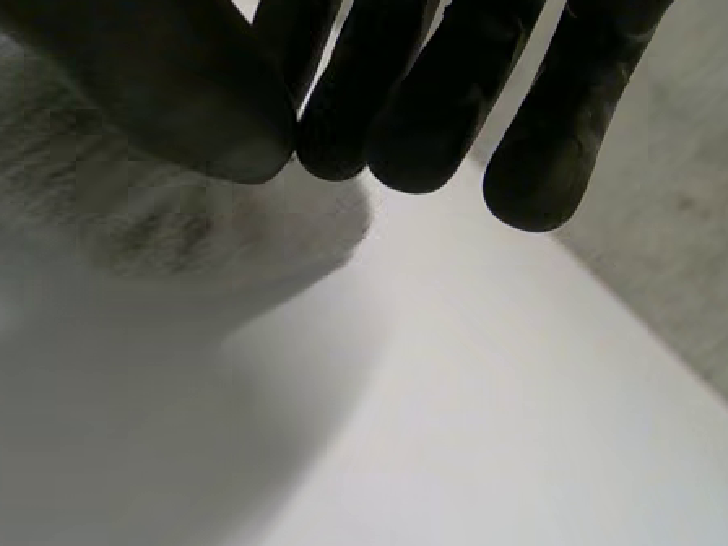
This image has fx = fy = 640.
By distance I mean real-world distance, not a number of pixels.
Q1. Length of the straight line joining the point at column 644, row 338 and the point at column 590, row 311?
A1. Roughly 10.0 centimeters.

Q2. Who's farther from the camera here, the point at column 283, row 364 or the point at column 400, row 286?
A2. The point at column 400, row 286.

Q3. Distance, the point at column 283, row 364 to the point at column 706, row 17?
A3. Roughly 51.9 centimeters.

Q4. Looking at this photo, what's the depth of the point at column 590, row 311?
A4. Roughly 52.8 centimeters.

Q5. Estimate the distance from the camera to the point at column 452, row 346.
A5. Roughly 31.0 centimeters.

